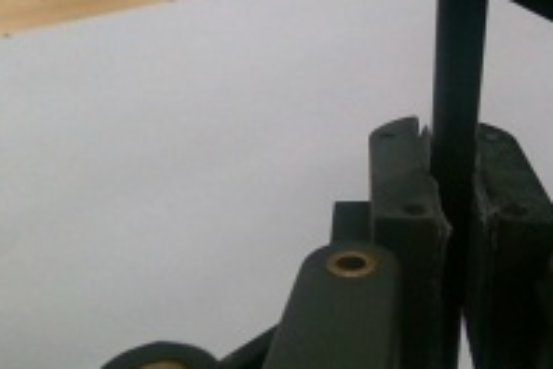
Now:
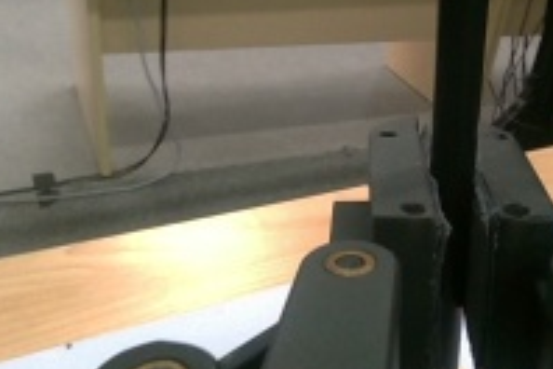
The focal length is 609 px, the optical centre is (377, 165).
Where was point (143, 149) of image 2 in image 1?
out of view
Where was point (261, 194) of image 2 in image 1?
hidden
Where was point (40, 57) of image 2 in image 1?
out of view
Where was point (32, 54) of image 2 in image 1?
out of view
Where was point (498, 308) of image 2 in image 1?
on the gripper
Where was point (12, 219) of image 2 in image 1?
out of view
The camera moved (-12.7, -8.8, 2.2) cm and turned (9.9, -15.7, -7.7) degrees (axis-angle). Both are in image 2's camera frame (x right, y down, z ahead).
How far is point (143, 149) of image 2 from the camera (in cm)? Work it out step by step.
Match in image 1: out of view, so can't triangulate
Depth by eye ≈ 172.1 cm
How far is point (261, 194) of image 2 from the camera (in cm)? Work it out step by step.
Match in image 1: hidden, so can't triangulate
Depth by eye ≈ 162.1 cm
